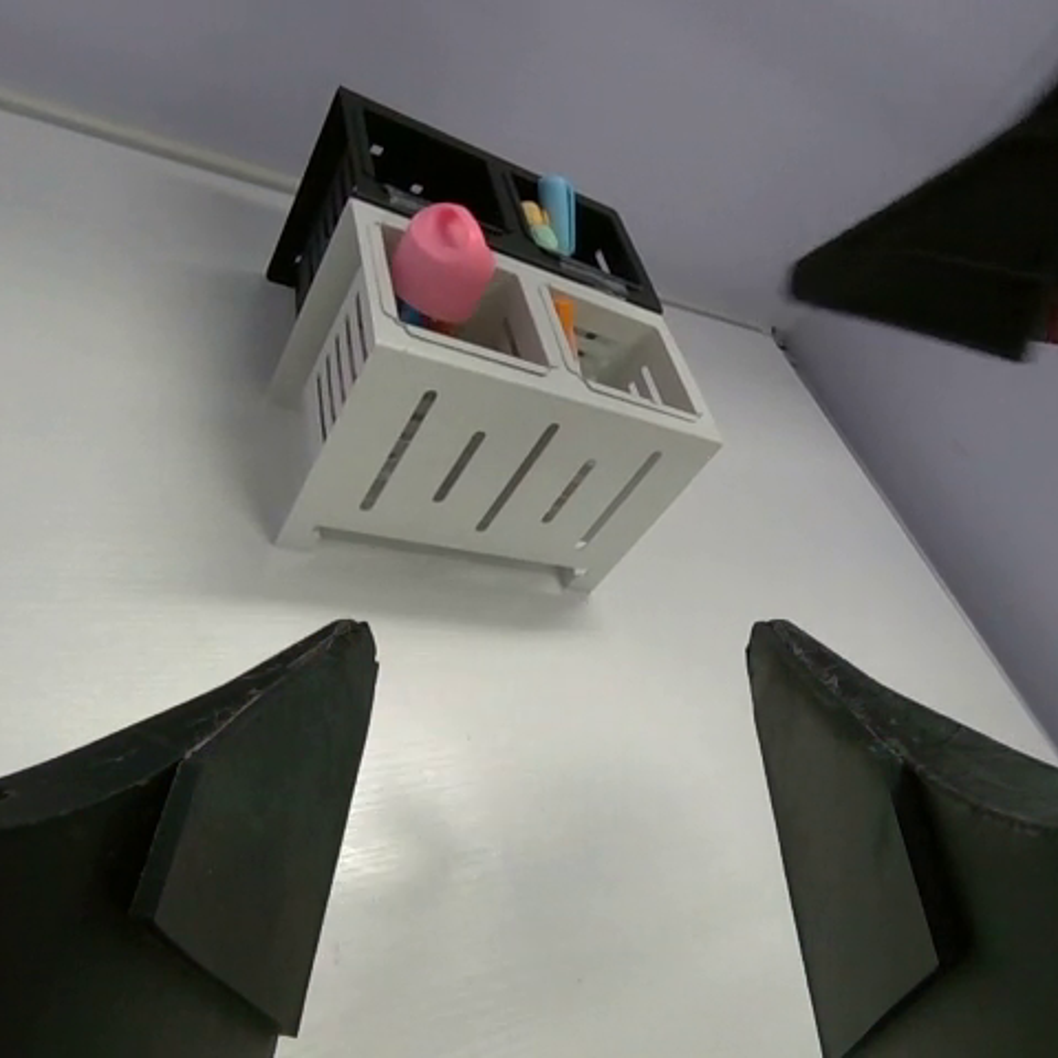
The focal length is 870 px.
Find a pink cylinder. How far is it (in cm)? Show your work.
Location: (441, 265)
Endpoints: (418, 309), (470, 214)
Apparent size = sqrt((470 - 418)^2 + (309 - 214)^2) = 108 px
Real size ≈ 4.6 cm
Depth = focal length * real size / apparent size = 870 * 4.6 / 108 = 37.1 cm
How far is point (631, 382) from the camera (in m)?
0.495
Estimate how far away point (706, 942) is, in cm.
40.0
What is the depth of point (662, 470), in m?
0.442
